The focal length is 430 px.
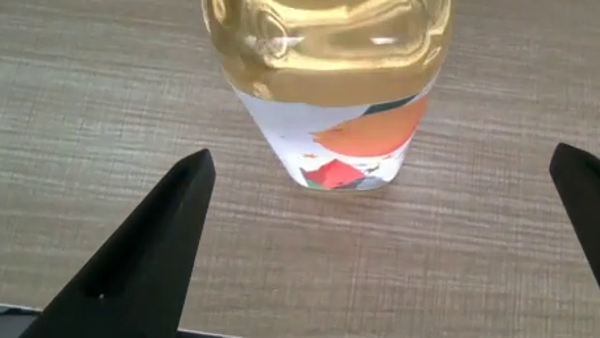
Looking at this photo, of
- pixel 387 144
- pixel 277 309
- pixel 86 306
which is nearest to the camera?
pixel 86 306

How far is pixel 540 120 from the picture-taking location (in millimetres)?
228

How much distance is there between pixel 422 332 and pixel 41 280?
199 mm

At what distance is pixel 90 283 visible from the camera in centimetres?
8.0

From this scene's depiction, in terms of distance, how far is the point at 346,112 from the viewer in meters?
0.11

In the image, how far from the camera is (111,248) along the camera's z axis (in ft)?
0.28

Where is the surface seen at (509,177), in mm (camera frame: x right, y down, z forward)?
(113, 5, 222)

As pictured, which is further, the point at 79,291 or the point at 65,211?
the point at 65,211

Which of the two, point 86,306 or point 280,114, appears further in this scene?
point 280,114

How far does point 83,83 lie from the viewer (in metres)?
0.26

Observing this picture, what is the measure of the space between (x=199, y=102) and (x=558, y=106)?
0.662 feet

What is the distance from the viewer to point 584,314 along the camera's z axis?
201mm

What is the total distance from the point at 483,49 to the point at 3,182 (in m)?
0.28

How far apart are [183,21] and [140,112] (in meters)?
0.06

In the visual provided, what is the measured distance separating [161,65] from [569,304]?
0.841 feet

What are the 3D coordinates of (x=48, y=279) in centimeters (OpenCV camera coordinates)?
(-13.1, 5.8, 23.7)

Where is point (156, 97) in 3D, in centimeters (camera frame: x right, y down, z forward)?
(-8.0, -4.0, 25.3)

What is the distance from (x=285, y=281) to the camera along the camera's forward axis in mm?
223

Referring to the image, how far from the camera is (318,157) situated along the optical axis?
0.484 ft

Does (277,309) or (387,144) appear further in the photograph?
(277,309)

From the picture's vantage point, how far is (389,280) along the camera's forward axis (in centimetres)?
21.6

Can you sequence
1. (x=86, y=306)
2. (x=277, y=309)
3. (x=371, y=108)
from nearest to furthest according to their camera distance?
(x=86, y=306) < (x=371, y=108) < (x=277, y=309)

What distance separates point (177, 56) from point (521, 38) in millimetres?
200
